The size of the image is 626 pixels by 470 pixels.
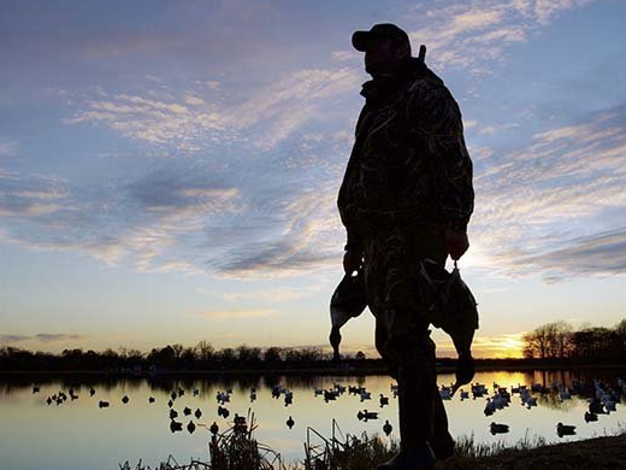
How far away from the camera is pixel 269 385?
7124cm

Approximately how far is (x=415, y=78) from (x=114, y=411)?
36544 mm

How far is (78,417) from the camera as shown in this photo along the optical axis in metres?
35.0

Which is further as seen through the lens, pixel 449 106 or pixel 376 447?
pixel 376 447

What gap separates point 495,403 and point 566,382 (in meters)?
38.2

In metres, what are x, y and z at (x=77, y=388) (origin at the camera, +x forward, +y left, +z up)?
(67.56, 23.19, -15.15)

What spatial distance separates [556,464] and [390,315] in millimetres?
1744

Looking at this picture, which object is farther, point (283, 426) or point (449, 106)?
point (283, 426)

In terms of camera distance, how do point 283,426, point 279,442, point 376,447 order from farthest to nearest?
point 283,426 → point 279,442 → point 376,447

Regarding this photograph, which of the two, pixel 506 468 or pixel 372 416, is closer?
pixel 506 468

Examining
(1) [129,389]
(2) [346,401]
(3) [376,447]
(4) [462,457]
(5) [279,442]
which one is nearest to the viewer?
(4) [462,457]

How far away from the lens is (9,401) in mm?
46255

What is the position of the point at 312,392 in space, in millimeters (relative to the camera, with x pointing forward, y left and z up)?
(54193, 36, -12622)

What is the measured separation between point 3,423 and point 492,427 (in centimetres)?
2309

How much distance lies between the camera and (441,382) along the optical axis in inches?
3073

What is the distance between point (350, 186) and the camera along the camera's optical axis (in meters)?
5.13

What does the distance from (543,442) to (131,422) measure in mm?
26270

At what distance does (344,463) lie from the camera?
23.4ft

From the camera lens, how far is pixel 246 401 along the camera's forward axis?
4271 centimetres

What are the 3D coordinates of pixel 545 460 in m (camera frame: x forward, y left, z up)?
(5.20, -1.83, -1.77)

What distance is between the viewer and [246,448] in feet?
25.0

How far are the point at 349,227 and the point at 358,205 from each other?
284 mm

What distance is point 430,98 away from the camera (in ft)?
15.9
